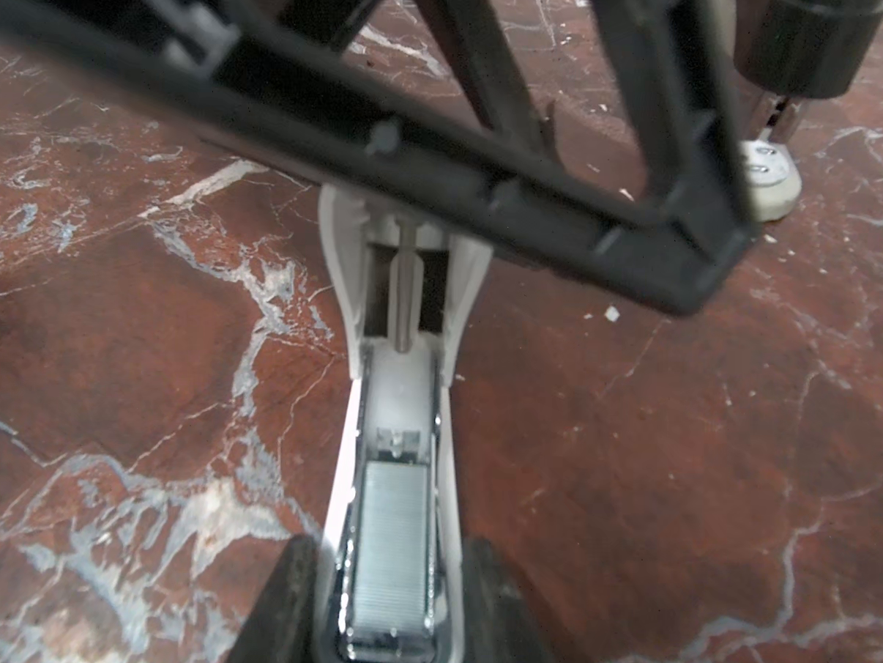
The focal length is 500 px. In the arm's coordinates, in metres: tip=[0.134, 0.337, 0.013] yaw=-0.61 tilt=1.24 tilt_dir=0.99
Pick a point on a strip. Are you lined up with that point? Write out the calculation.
Strip: at (392, 520)
Going straight down, the gripper lands at: (375, 560)
Gap right in the image: about 0.004 m
Gap up in the image: about 0.004 m
Image right, in the arm's axes = (cos(yaw), sin(yaw)) = (cos(-0.61), sin(-0.61)) = (0.820, -0.573)
Image up, in the arm's axes = (-sin(yaw), cos(yaw)) = (0.573, 0.820)
Move = gap right * image right + gap up * image up = 0.004 * (0.820, -0.573) + 0.004 * (0.573, 0.820) = (0.006, 0.001) m
New position = tip + move = (0.134, 0.337) + (0.006, 0.001) = (0.140, 0.338) m
Length of the move = sqrt(0.006^2 + 0.001^2) = 0.006 m
Lined up (within 0.02 m)? 0.006 < 0.02, so yes
